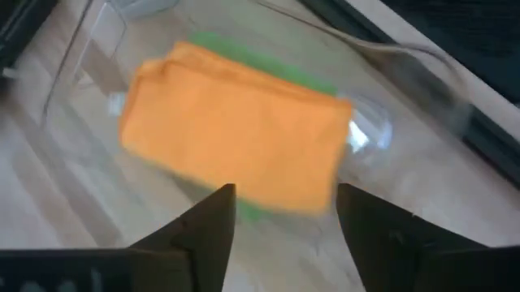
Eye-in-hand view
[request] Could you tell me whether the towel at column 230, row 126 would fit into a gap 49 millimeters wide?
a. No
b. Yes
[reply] a
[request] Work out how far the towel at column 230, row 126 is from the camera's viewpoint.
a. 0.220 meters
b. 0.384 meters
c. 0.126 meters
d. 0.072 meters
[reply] a
